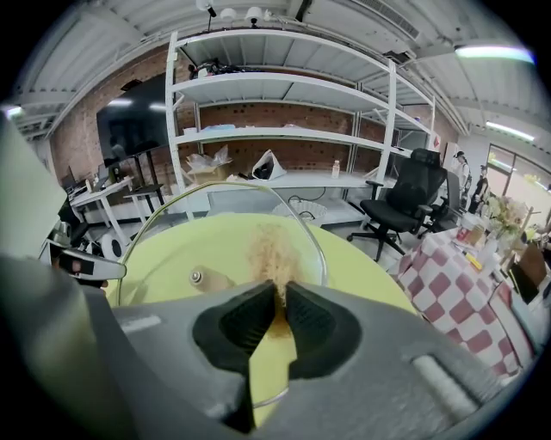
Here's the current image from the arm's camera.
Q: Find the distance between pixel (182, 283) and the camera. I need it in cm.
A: About 17.3 cm from the camera.
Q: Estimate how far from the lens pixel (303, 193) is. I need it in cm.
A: Depth: 182.3 cm.
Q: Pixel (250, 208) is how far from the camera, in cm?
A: Around 157.4 cm.
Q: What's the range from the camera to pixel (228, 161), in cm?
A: Close to 100.6 cm.
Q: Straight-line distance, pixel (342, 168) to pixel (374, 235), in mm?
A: Somewhere around 1124 mm.
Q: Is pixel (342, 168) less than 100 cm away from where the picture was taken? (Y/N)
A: N
